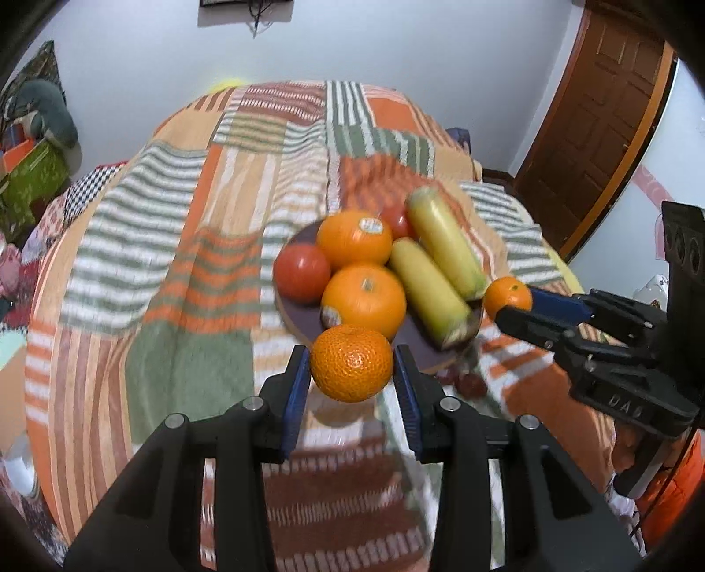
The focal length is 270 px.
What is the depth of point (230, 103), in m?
0.38
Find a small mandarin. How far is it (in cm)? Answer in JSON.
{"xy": [351, 363], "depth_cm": 10.2}
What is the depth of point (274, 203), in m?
0.29
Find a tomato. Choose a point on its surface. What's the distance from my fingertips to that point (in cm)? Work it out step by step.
Where the fingertips would meet: pixel (353, 354), depth ≈ 13.1 cm
Tomato: pixel (302, 273), depth ≈ 19.6 cm
Ahead = object depth − fingertip depth = 19.6 − 13.1 = 6.5 cm
Right of the fingertips ≈ -3.7 cm
Down from the fingertips ≈ -4.3 cm
Total distance = √(ahead² + right² + down²) = √(6.5² + (-3.7)² + (-4.3)²) = 8.6 cm
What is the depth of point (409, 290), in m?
0.22
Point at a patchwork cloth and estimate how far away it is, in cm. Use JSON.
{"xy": [176, 264], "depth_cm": 21.3}
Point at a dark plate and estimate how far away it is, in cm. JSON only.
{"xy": [304, 324], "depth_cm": 19.9}
